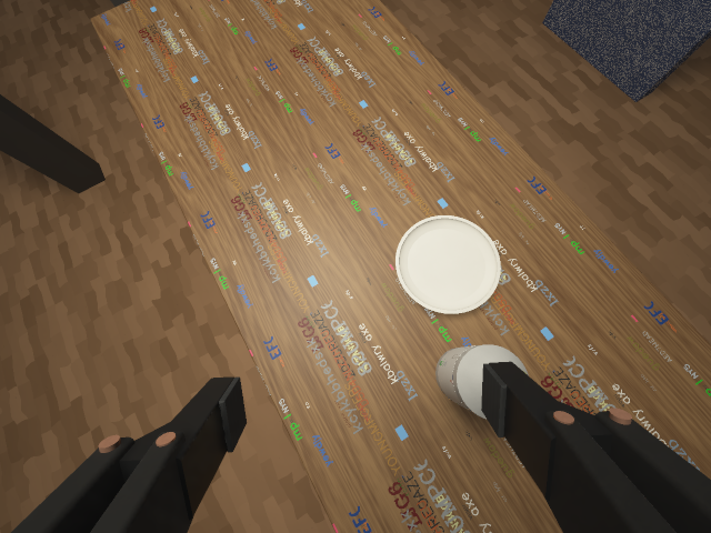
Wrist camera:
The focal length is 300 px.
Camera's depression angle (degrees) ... 73
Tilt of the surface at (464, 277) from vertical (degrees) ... 90
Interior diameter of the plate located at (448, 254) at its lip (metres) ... 0.14
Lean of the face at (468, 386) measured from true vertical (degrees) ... 36
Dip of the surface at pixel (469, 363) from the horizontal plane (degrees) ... 54
